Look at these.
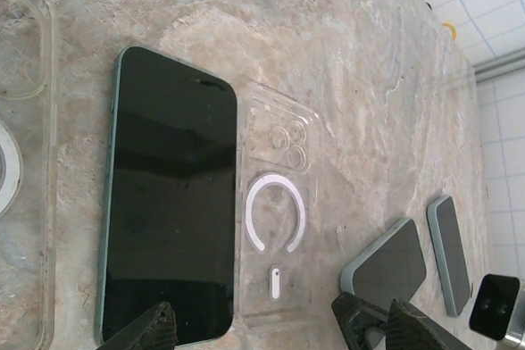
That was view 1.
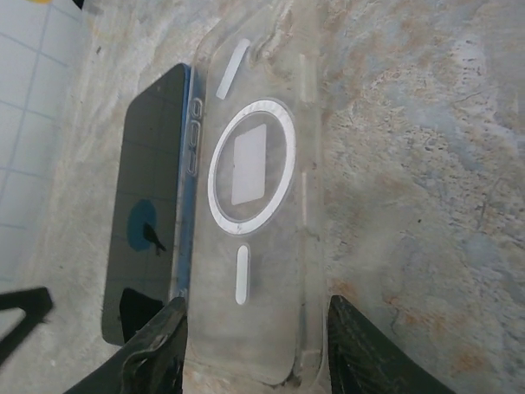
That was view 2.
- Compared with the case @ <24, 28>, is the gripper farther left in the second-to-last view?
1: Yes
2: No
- 2: No
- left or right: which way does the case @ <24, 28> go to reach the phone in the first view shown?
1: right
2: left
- 1: right
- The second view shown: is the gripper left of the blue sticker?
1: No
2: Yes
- 1: No
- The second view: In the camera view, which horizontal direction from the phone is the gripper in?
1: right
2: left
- 1: right
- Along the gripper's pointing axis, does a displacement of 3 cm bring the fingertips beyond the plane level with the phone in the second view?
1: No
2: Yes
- 1: No
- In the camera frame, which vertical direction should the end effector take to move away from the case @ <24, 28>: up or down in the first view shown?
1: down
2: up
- 1: down
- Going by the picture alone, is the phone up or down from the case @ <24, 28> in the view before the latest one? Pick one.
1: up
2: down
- 2: down
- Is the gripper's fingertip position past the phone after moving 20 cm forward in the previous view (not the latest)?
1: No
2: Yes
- 2: Yes
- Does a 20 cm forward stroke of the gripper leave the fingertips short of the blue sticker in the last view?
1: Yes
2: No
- 2: No
